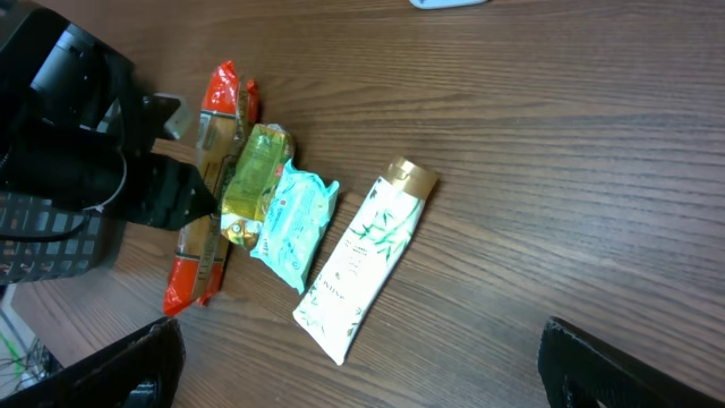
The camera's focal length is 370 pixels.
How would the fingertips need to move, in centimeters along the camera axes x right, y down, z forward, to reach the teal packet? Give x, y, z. [-6.4, -2.6, 30.8]
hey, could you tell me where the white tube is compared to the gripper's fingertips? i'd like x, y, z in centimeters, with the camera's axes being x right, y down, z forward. [-2.7, 7.3, 26.9]
